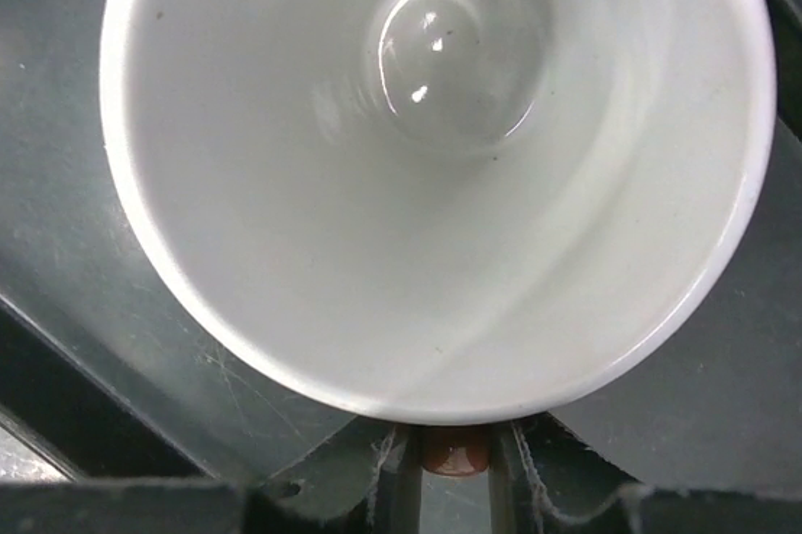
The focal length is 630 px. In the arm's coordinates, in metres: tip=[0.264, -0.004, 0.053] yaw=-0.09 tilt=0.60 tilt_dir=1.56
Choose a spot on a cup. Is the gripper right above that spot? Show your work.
Cup: at (439, 168)
Going straight down, the gripper lands at: (456, 370)
Offset right in the image ≈ -0.006 m
Offset up in the image ≈ 0.046 m
Image right, in the arm's axes = (cos(yaw), sin(yaw)) = (cos(-0.09), sin(-0.09)) = (0.996, -0.090)
Image up, in the arm's axes = (-sin(yaw), cos(yaw)) = (0.090, 0.996)
Move = offset right × image right + offset up × image up = -0.006 × (0.996, -0.090) + 0.046 × (0.090, 0.996) = (-0.002, 0.046) m
Goal = tip + move = (0.264, -0.004) + (-0.002, 0.046) = (0.262, 0.042) m
Distance to move = √((-0.002)² + 0.046²) = 0.046 m
Lined up (within 0.02 m)? 0.046 ≥ 0.02, so no
